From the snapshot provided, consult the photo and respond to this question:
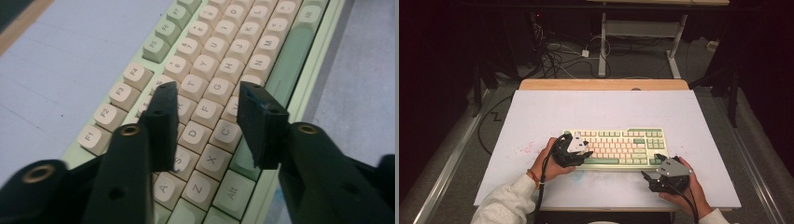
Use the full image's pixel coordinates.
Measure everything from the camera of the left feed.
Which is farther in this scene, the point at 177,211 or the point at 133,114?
the point at 133,114

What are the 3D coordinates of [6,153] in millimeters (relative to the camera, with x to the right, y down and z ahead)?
(-192, 41, 202)

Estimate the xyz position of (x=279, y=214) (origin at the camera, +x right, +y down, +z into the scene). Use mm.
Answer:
(52, 64, 127)

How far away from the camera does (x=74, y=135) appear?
192mm

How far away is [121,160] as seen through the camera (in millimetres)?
61

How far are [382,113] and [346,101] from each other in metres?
0.02

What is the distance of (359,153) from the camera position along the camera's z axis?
0.13m

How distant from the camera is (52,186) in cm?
5.4

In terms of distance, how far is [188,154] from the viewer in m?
0.13

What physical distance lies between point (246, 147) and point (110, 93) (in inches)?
4.10

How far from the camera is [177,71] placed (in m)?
0.15

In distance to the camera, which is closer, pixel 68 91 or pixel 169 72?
pixel 169 72

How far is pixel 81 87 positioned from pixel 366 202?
0.24 meters

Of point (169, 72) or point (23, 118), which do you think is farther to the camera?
point (23, 118)

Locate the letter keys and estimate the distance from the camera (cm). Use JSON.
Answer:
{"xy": [205, 109], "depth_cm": 13.7}

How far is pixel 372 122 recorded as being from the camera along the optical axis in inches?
5.40

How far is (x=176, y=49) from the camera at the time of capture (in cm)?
16.8

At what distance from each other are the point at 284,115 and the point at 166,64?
10.3 cm
